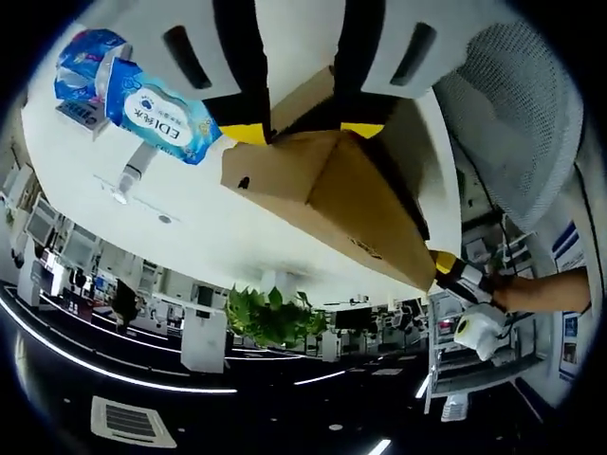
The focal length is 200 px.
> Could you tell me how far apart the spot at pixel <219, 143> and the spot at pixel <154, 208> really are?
11.7 inches
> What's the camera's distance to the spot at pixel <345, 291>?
40.4 inches
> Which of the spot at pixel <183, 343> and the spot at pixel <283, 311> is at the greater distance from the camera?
the spot at pixel <183, 343>
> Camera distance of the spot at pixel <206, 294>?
171.5 inches
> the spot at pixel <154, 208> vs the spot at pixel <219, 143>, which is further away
the spot at pixel <154, 208>
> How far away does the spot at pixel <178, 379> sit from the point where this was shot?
123.3 inches
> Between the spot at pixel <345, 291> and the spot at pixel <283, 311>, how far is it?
20.1 inches
